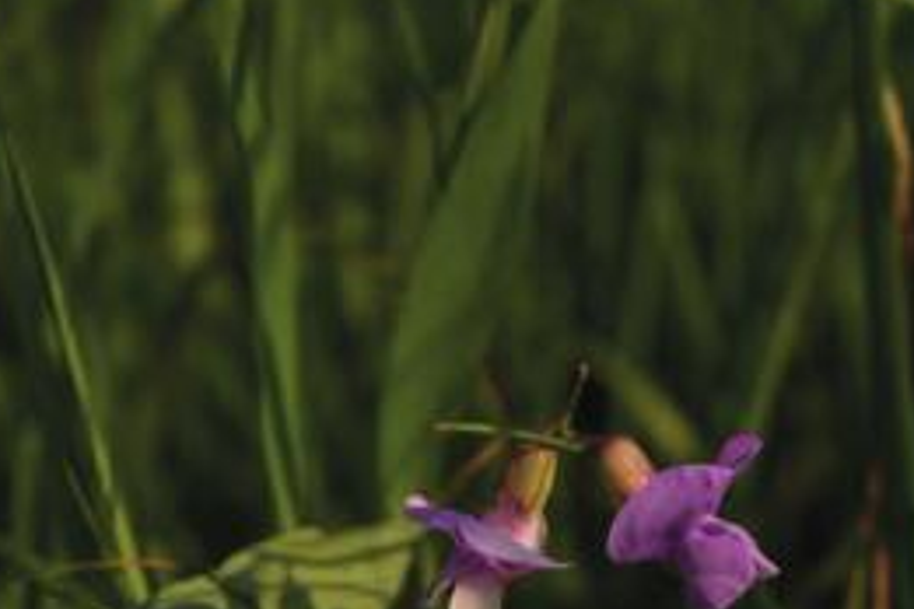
[request] In three-dimensional space, how far apart are the purple petal at pixel <667, 512> and the green grass blade at pixel <467, 260> (centimetres)? Roughly is fine.
[reply] 5 centimetres
[request] The flower petal at pixel <481, 537> to the purple flower at pixel <688, 519>, how far (centimetres)? Roughly is fine.
[reply] 2 centimetres
[request] Can you estimate how far point <243, 120> is from point <520, 141> (centimetres)? Roughly is fine.
[reply] 4 centimetres
[request] Estimate the camera's range to the purple petal at pixel <667, 512>. (Unit: centimetres) Roughly is fine.
[reply] 33 centimetres
[request] How far away does the flower petal at pixel <481, 537> sit from the point where this was shot (centimetres)? Roughly is fine.
[reply] 33 centimetres
